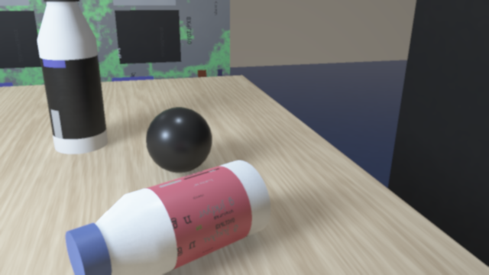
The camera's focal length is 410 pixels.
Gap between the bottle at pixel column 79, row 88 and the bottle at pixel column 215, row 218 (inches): 6.7
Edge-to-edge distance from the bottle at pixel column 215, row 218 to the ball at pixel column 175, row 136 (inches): 2.2
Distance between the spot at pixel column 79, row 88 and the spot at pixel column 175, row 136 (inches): 4.6
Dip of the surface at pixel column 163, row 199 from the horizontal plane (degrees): 20
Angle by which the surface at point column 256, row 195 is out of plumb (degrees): 30
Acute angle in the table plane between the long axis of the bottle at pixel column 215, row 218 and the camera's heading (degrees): 52
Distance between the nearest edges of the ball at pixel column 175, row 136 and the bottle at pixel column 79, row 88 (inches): 2.8
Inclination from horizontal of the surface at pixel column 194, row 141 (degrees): 76
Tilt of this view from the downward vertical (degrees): 69
